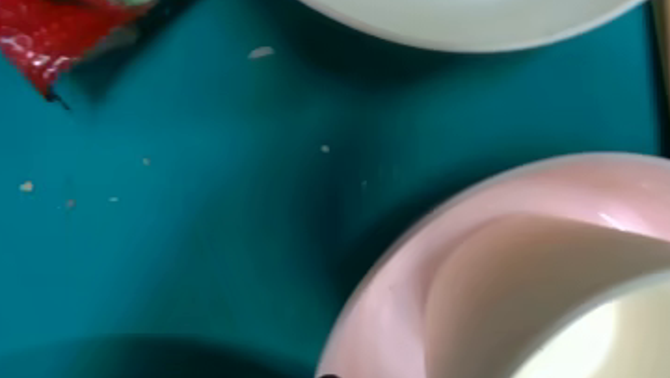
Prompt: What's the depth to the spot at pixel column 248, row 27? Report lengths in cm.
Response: The depth is 16 centimeters.

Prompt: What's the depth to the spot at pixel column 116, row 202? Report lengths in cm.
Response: The depth is 17 centimeters.

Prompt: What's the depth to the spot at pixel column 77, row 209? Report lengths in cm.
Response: The depth is 17 centimeters.

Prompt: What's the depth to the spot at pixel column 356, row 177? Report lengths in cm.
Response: The depth is 16 centimeters.

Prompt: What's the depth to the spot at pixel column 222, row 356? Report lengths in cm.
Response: The depth is 17 centimeters.

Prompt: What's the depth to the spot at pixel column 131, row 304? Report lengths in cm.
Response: The depth is 17 centimeters.

